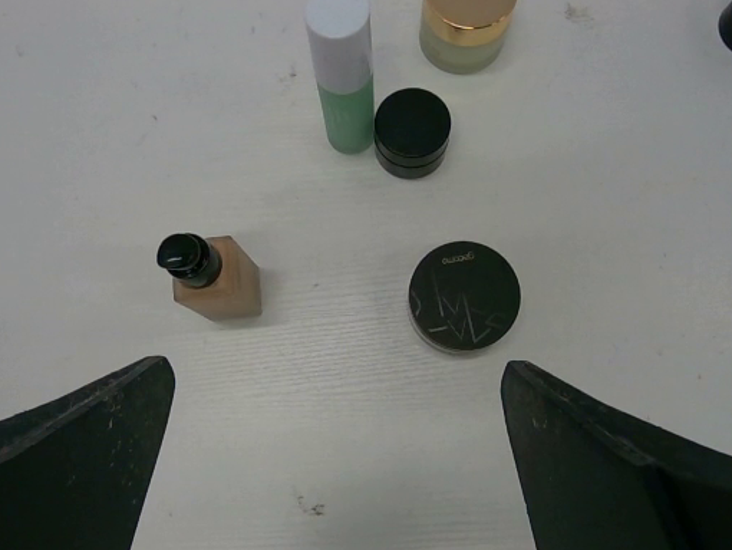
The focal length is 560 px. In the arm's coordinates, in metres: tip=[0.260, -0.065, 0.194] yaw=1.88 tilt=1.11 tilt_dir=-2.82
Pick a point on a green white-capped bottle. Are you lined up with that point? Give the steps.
Green white-capped bottle: pixel (339, 59)
Where the gripper would land if lowered straight down: (356, 407)
Offset right in the picture: about -0.005 m
Offset up in the picture: about 0.154 m
Picture right, in the arm's axes = (cos(yaw), sin(yaw)) = (cos(1.88), sin(1.88)) = (-0.304, 0.953)
Picture up, in the arm's axes = (-sin(yaw), cos(yaw)) = (-0.953, -0.304)
Move = offset right * picture right + offset up * picture up = -0.005 * (-0.304, 0.953) + 0.154 * (-0.953, -0.304) = (-0.145, -0.052) m
Goal = tip + move = (0.260, -0.065) + (-0.145, -0.052) = (0.115, -0.117) m
Length of the move = sqrt((-0.145)^2 + (-0.052)^2) = 0.154 m
Lined up (within 0.02 m)? 0.154 >= 0.02, so no
